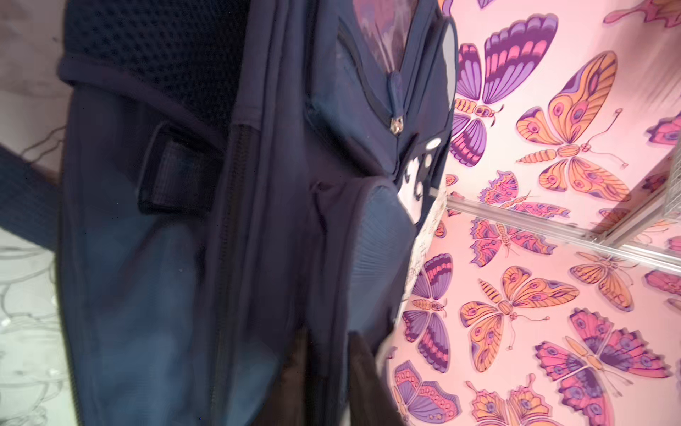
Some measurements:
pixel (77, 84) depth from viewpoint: 7.5 cm
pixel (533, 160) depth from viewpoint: 54.6 cm
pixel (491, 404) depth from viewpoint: 59.9 cm
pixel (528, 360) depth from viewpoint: 60.4 cm
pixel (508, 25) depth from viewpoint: 36.8 cm
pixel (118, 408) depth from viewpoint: 10.1 cm
